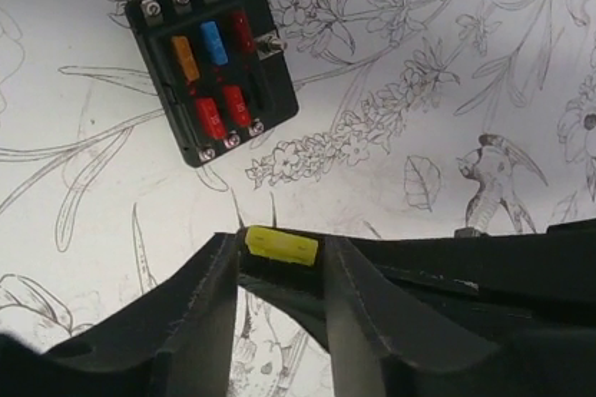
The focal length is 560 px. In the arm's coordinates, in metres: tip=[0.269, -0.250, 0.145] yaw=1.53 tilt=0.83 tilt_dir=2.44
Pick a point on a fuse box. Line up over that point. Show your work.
Fuse box: at (211, 62)
Where the gripper would land: (106, 154)
Error right in the image ≈ 0.044 m
Error up in the image ≈ 0.042 m
Image right, in the arm's axes = (cos(yaw), sin(yaw)) = (cos(1.53), sin(1.53)) = (0.041, 0.999)
Image up, in the arm's axes = (-sin(yaw), cos(yaw)) = (-0.999, 0.041)
Move = error right · image right + error up · image up = 0.044 · (0.041, 0.999) + 0.042 · (-0.999, 0.041) = (-0.040, 0.046) m
Target = tip + move = (0.269, -0.250) + (-0.040, 0.046) = (0.229, -0.204) m
Length of the move = √((-0.040)² + 0.046²) = 0.061 m
Lined up before moving (within 0.02 m)? 0.061 ≥ 0.02, so no
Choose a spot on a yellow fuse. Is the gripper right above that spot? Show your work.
Yellow fuse: at (282, 247)
Where the gripper would land: (106, 154)
Error right in the image ≈ 0.005 m
Error up in the image ≈ 0.000 m
Image right, in the arm's axes = (cos(yaw), sin(yaw)) = (cos(1.53), sin(1.53)) = (0.041, 0.999)
Image up, in the arm's axes = (-sin(yaw), cos(yaw)) = (-0.999, 0.041)
Move = error right · image right + error up · image up = 0.005 · (0.041, 0.999) + 0.000 · (-0.999, 0.041) = (0.000, 0.005) m
Target = tip + move = (0.269, -0.250) + (0.000, 0.005) = (0.269, -0.245) m
Length of the move = √(0.000² + 0.005²) = 0.005 m
Lined up (within 0.02 m)? 0.005 < 0.02, so yes
